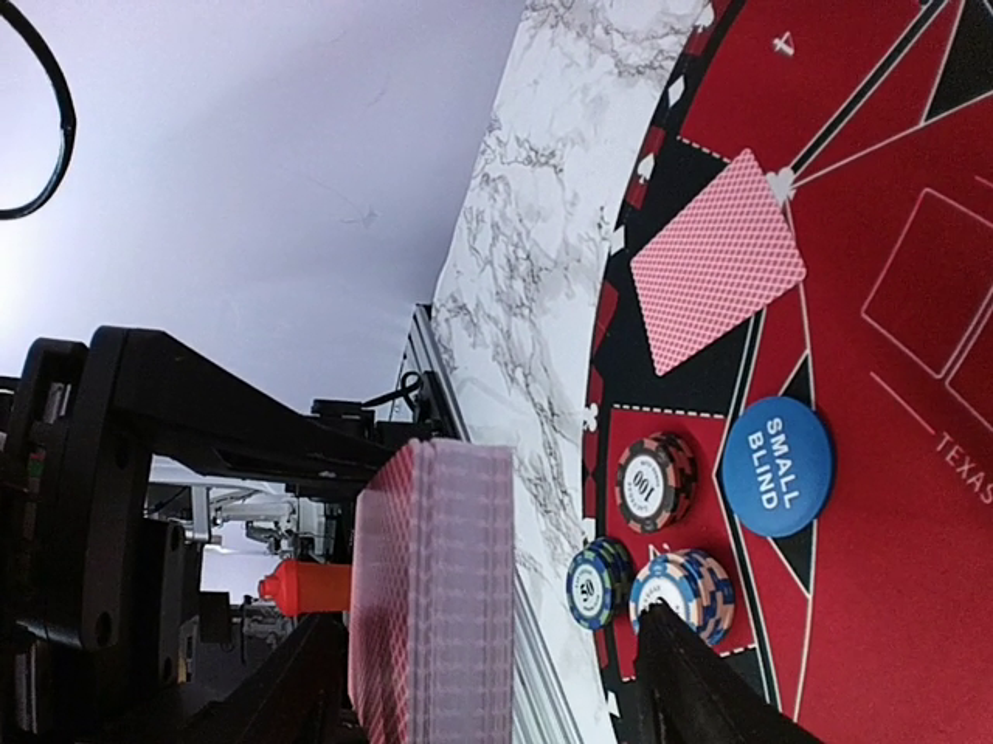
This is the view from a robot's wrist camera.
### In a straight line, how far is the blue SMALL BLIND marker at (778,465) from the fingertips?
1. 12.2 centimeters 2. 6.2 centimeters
1

